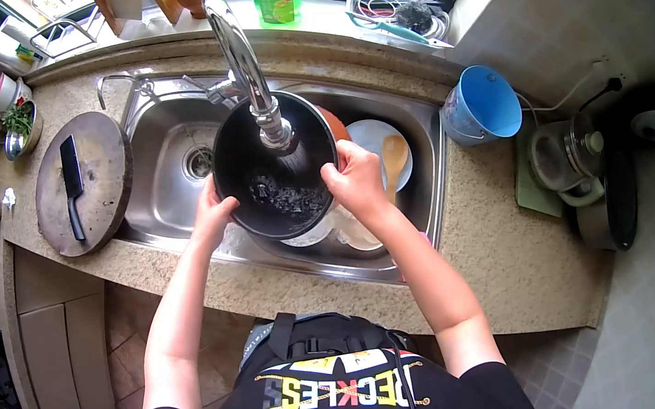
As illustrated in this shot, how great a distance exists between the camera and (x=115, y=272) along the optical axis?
51.2 centimetres

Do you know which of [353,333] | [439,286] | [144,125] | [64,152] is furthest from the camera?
[144,125]

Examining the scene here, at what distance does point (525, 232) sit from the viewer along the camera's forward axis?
598 mm

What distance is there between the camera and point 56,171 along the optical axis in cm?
48.7

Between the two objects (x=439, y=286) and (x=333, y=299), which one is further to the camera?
(x=333, y=299)

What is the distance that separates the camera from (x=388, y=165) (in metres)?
0.688

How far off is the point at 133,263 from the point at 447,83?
84.3 cm

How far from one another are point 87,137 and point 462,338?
2.825 feet

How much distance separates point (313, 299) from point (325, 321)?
4.56 inches

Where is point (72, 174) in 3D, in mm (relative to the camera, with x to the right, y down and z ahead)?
(-624, -91, 483)

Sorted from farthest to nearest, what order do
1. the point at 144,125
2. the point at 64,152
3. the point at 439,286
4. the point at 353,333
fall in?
1. the point at 144,125
2. the point at 64,152
3. the point at 353,333
4. the point at 439,286

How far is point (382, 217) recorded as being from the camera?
1.156ft

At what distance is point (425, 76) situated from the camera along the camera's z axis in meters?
0.588

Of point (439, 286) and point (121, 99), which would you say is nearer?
point (439, 286)

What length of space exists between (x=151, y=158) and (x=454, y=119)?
79.8cm

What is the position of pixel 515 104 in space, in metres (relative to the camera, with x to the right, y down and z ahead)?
(0.402, -0.216, 0.472)

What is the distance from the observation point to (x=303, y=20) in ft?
1.690

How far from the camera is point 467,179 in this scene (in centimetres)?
59.2

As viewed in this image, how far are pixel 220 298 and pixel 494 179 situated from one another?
67.9cm

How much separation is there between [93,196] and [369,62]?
70.4 cm

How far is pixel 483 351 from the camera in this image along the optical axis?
26.2 cm

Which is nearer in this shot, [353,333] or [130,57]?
[353,333]

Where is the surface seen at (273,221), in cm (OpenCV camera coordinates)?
(-10.0, 3.1, 51.8)
